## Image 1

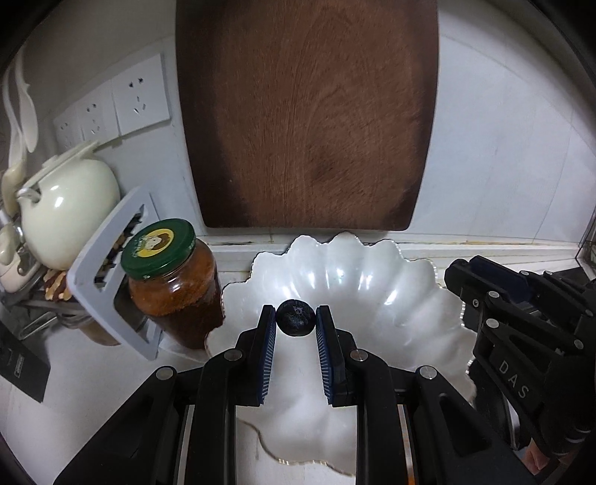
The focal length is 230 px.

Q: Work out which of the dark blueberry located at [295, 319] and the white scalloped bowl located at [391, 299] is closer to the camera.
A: the dark blueberry
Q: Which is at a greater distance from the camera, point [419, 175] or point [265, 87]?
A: point [419, 175]
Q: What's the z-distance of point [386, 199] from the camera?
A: around 24.6 cm
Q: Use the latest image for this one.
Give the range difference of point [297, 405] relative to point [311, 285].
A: around -10.7 cm
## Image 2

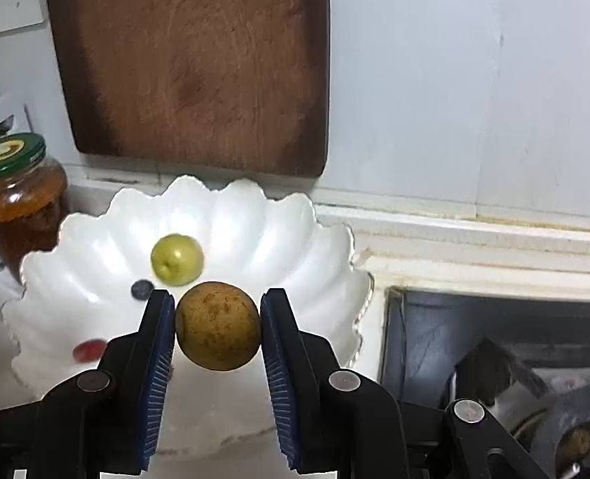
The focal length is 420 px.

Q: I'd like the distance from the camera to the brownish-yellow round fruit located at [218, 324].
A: around 11.1 cm
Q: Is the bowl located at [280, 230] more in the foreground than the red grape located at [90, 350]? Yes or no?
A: no
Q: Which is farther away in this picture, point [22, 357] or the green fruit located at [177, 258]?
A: the green fruit located at [177, 258]
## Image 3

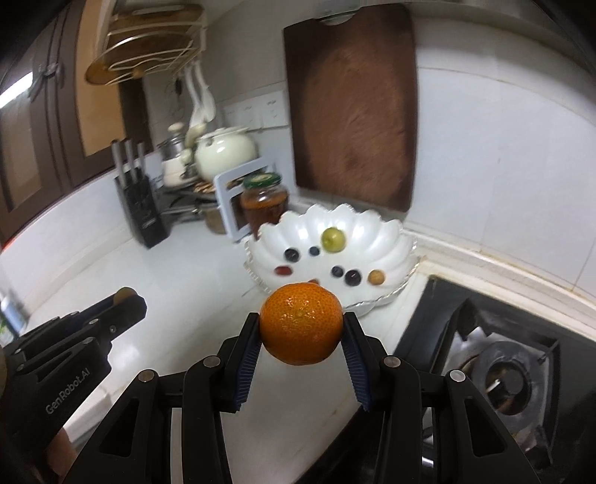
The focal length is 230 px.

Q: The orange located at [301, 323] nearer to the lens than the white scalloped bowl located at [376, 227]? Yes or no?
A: yes
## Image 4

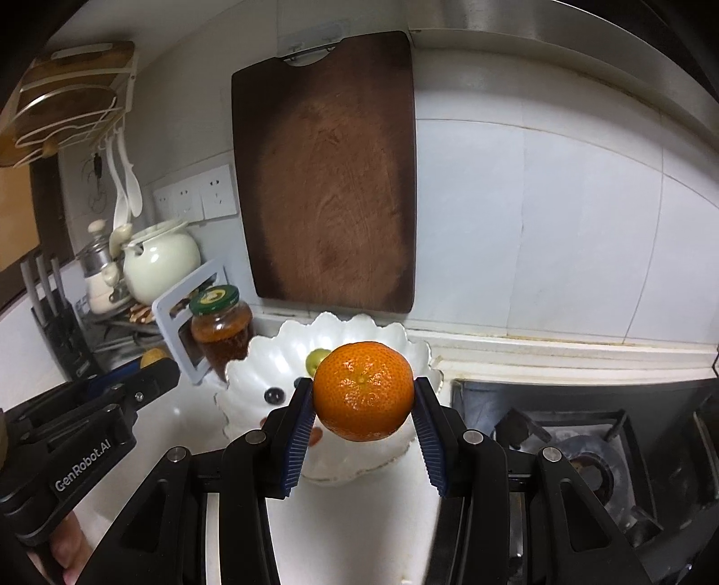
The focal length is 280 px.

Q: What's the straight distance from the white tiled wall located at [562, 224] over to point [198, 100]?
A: around 61.6 cm
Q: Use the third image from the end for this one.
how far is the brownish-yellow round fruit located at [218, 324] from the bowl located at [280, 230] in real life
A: around 28.9 cm
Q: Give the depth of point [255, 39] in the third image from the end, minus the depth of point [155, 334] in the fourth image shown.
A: -7.6 cm
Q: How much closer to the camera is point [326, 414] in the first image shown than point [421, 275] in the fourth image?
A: 20.4 cm
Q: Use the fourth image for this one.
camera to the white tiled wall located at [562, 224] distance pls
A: around 29.1 cm
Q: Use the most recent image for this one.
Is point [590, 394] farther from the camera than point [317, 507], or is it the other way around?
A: point [590, 394]
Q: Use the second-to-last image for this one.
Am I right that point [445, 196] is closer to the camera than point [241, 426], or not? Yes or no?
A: no
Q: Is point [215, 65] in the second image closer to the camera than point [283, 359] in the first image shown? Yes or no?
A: no
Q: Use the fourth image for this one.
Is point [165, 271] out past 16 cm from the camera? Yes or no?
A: yes
